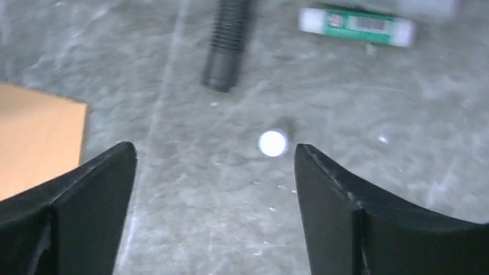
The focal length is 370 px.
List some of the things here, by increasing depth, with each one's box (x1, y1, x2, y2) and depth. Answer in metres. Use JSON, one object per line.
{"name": "green and white tube", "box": [299, 9, 416, 47], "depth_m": 0.260}
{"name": "small white cylinder", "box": [258, 119, 293, 158], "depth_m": 0.282}

